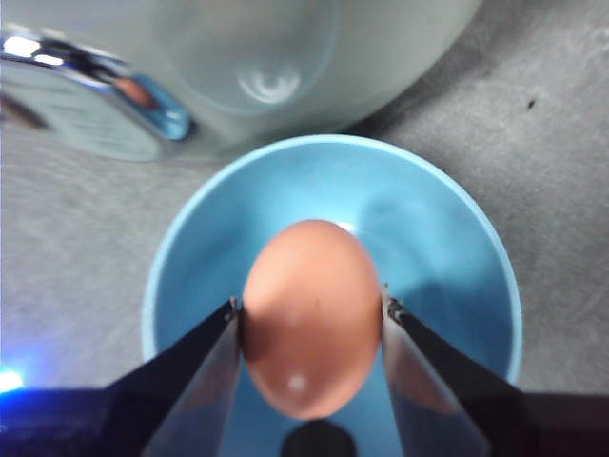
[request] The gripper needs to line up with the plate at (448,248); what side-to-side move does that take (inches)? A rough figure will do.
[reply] Should be 2 inches to the right.
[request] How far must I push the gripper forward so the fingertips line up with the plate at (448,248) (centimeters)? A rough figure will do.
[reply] Around 4 centimeters forward.
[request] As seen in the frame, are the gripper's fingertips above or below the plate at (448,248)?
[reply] In the frame, the gripper's fingertips are below the plate at (448,248).
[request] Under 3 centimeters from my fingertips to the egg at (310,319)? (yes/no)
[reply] Yes
